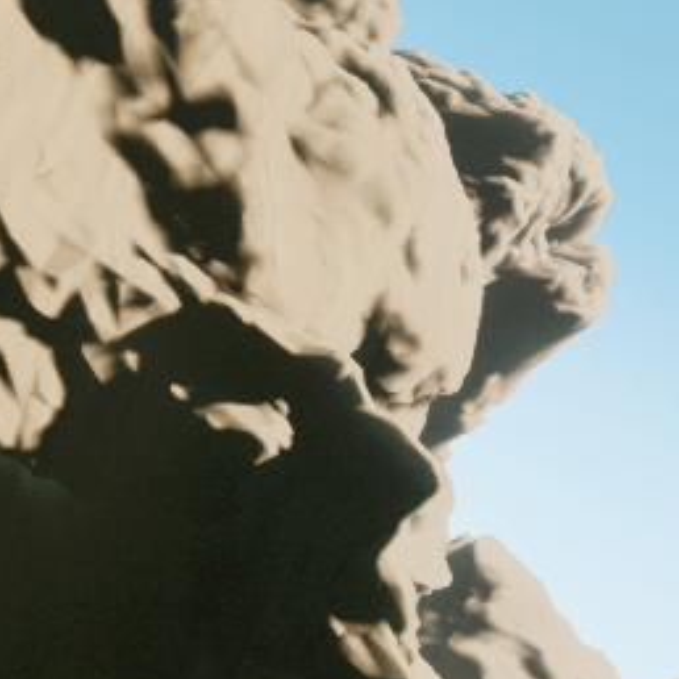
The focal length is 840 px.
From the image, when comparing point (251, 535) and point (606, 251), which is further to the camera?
point (606, 251)

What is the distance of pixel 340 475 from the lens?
1968 cm

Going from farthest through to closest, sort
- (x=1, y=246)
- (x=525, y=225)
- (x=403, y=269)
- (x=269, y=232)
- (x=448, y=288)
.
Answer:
(x=525, y=225) → (x=448, y=288) → (x=403, y=269) → (x=269, y=232) → (x=1, y=246)

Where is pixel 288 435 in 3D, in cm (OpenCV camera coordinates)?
(-102, 185, 1926)

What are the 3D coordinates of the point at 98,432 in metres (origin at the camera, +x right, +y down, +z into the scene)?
(-4.92, 1.69, 18.87)

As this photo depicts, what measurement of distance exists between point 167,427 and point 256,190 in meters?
7.62

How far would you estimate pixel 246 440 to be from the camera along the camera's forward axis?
60.7 ft

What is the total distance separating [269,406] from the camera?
19.7 meters

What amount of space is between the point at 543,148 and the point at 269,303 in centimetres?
3799

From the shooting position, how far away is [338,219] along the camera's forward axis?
26.4 metres

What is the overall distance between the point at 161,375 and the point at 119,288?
2.15 m

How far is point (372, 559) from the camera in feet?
65.8

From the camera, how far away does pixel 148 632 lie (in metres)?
18.4

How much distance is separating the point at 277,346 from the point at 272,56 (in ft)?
42.2

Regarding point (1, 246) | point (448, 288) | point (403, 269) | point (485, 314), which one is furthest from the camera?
point (485, 314)

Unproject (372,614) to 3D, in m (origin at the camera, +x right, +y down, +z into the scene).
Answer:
(0.83, 5.62, 19.81)

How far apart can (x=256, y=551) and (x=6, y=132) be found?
1107 cm

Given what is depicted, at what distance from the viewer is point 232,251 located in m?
22.7

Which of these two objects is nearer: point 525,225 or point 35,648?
point 35,648

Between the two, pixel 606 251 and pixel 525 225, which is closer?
pixel 525 225

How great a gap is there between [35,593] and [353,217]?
13511mm

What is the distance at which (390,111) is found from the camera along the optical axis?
33.3 metres

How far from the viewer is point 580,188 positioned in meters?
60.8
